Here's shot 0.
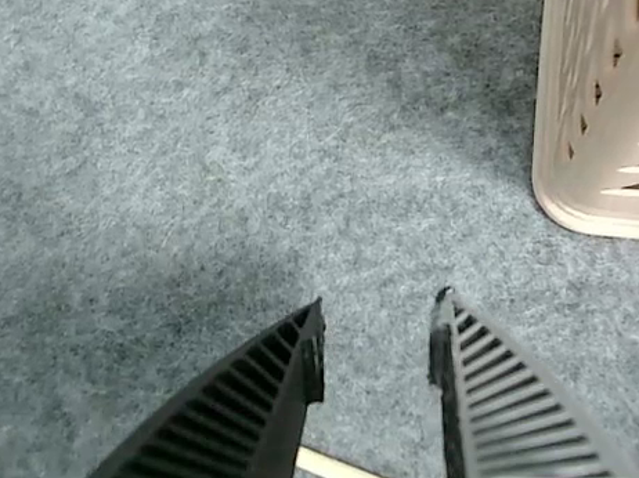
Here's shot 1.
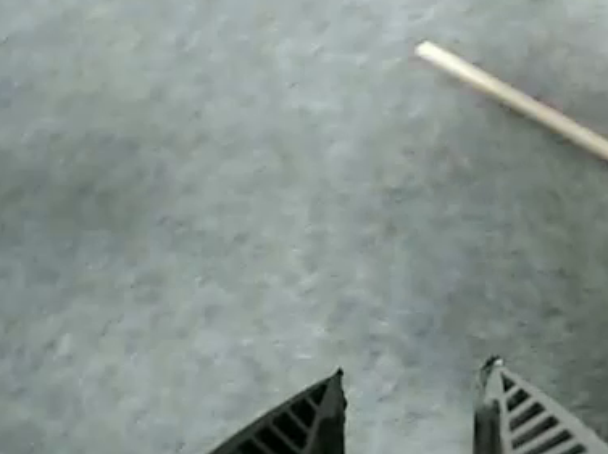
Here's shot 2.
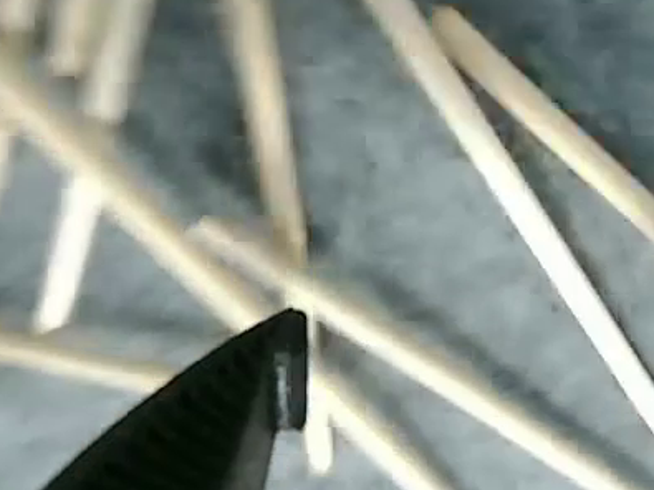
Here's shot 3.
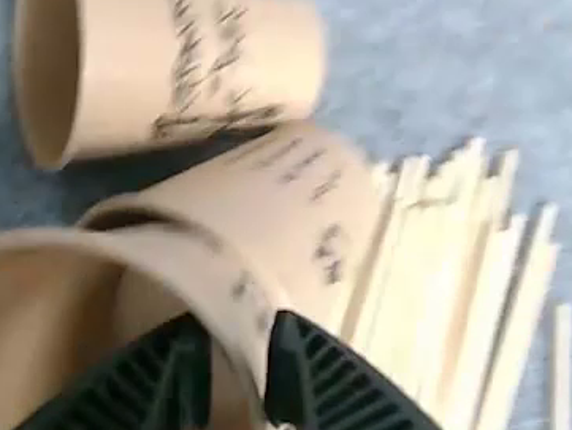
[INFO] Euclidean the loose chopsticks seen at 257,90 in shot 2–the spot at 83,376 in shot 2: 8 centimetres
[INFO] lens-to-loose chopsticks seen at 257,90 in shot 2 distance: 12 centimetres
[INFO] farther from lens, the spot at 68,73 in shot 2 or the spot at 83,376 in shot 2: the spot at 83,376 in shot 2
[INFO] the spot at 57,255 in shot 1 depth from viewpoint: 32 centimetres
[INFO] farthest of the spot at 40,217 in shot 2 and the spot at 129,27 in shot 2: the spot at 40,217 in shot 2
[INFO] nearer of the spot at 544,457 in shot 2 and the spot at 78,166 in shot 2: the spot at 78,166 in shot 2
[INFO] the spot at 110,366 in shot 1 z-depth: 29 centimetres
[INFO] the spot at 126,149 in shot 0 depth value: 22 centimetres
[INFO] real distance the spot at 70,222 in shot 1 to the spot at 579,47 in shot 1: 24 centimetres
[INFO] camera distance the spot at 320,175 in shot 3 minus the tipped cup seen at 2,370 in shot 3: 6 centimetres
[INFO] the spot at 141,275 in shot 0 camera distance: 21 centimetres
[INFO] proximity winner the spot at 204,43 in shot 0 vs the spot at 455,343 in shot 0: the spot at 455,343 in shot 0
